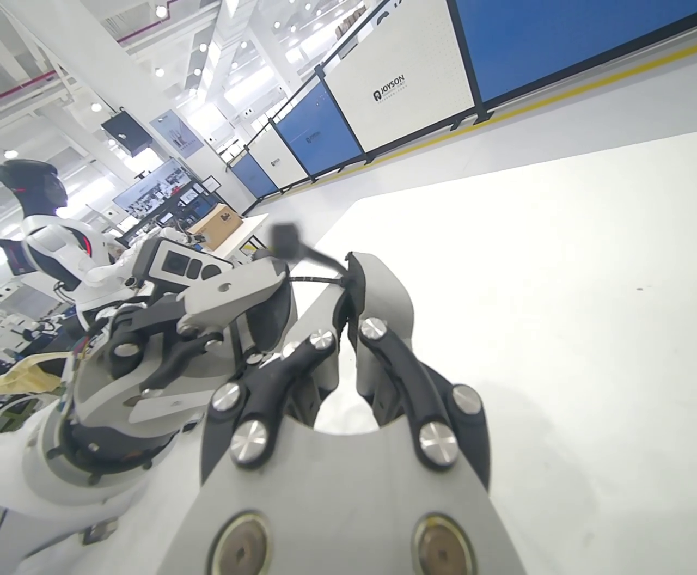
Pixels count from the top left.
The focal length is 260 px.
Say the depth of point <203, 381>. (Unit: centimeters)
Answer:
Approx. 13.6cm.
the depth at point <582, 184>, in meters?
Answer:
Approx. 0.299m.
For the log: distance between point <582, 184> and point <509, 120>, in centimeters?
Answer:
Approx. 203.0cm.
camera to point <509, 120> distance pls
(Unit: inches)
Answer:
Approx. 71.5in.
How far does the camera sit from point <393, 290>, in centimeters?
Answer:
Approx. 10.7cm.
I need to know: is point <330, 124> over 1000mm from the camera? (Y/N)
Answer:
Y.
